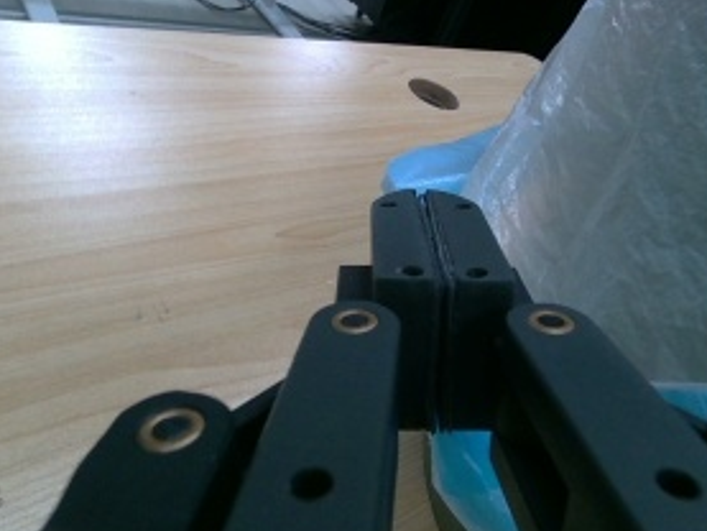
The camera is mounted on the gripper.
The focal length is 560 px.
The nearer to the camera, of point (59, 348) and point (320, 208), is point (59, 348).
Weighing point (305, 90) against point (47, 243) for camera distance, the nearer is point (47, 243).
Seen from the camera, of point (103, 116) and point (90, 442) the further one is point (103, 116).
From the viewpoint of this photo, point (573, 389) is 0.062 meters away.
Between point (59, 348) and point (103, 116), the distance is 0.155 meters.
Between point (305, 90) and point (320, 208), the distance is 0.132 meters.
